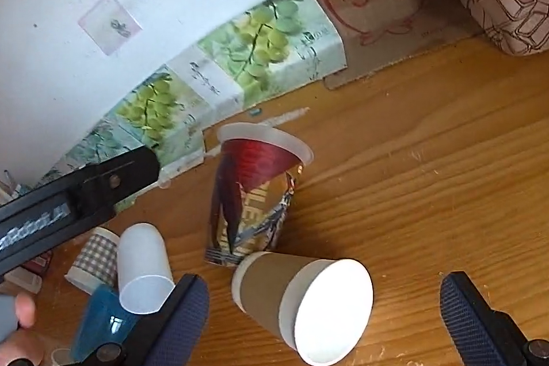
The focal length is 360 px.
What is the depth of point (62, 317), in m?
0.437
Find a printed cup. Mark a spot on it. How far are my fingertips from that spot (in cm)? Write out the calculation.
Where the fingertips would meet: pixel (328, 279), depth ≈ 12.9 cm
Printed cup: pixel (261, 163), depth ≈ 26.8 cm
Ahead = object depth - fingertip depth = 26.8 - 12.9 = 13.9 cm
Right of the fingertips ≈ -5.0 cm
Down from the fingertips ≈ -5.0 cm
Distance = √(ahead² + right² + down²) = √(13.9² + (-5.0)² + (-5.0)²) = 15.6 cm
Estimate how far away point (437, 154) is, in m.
0.286
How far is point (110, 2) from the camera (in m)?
0.332
